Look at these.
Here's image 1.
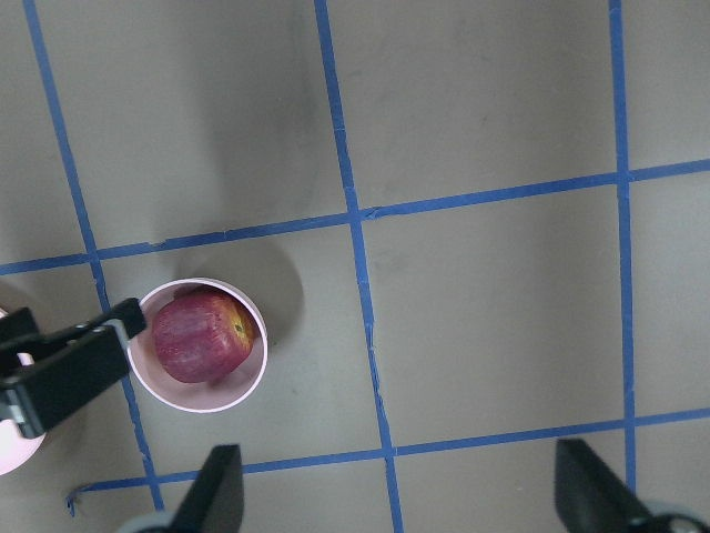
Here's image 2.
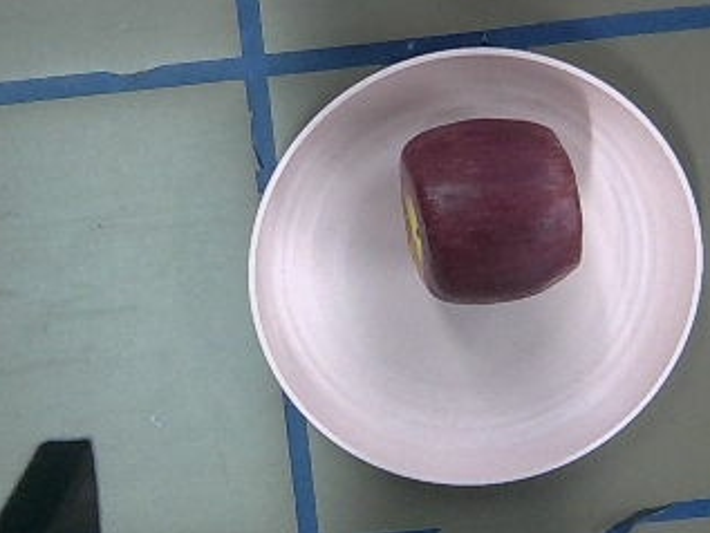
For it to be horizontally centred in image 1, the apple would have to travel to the right.
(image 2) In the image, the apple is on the right.
